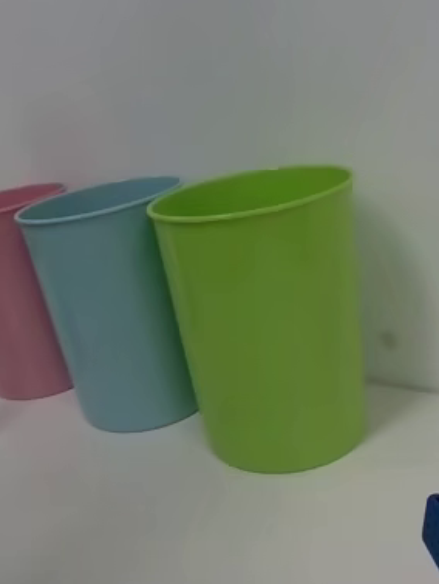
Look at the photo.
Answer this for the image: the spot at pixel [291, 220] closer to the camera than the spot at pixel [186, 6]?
Yes
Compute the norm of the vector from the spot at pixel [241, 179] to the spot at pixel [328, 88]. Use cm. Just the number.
10.6
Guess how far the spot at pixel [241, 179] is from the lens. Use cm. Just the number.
56.7
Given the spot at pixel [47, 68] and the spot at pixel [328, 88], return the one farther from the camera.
spot at pixel [47, 68]
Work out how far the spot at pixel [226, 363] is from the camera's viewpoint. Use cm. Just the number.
46.9
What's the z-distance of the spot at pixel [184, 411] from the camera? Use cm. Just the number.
60.6
